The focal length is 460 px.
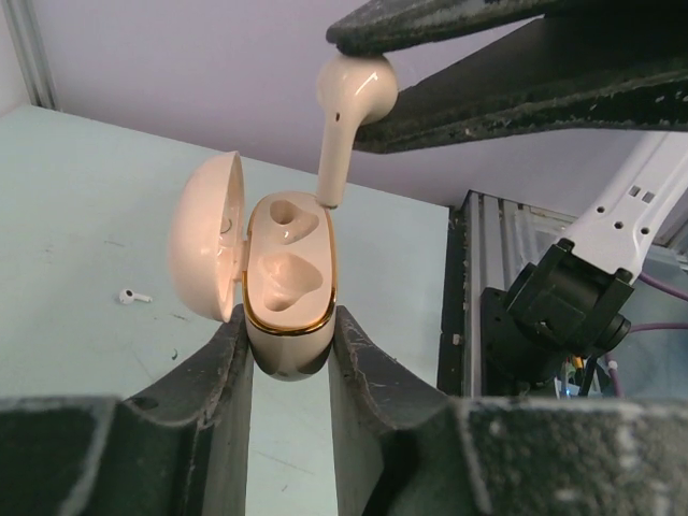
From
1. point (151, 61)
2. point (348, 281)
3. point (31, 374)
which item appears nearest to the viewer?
point (31, 374)

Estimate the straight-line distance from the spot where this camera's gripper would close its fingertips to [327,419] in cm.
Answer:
29.3

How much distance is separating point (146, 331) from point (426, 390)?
1.384 feet

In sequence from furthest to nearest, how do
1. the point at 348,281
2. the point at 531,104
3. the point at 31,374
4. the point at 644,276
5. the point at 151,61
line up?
the point at 151,61, the point at 644,276, the point at 348,281, the point at 31,374, the point at 531,104

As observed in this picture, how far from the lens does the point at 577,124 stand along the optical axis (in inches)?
3.54

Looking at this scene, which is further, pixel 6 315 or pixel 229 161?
pixel 6 315

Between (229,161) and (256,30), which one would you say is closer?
(229,161)

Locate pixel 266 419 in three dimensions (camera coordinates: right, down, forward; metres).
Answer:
(-0.069, 0.143, 0.402)

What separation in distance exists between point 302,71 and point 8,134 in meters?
0.451

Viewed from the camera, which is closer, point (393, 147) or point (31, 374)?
point (393, 147)

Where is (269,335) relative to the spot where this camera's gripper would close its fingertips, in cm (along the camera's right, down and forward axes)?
(-0.1, -0.1, -4.5)

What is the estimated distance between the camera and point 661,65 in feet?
0.279

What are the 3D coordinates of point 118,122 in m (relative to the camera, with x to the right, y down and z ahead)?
(-0.388, -0.234, 0.761)

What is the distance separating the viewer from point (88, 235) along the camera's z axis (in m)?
0.524

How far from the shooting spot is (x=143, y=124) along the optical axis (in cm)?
75.4

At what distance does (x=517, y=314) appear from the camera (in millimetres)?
405

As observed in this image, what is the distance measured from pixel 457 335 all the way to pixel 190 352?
0.935 ft

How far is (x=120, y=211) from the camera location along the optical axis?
0.566 m

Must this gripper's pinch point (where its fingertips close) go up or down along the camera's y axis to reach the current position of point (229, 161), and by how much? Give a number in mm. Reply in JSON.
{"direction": "up", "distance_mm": 42}

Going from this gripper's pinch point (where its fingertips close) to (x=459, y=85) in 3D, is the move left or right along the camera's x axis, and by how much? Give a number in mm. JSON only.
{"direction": "right", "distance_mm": 38}

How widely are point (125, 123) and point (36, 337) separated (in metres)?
0.469

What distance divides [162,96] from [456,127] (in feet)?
2.415

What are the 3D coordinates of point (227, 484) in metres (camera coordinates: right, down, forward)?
(-0.020, 0.038, 0.076)

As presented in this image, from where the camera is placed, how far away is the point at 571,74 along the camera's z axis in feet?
0.286

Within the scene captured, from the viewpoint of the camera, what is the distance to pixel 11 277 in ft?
1.506

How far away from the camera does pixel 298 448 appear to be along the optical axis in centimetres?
38.8
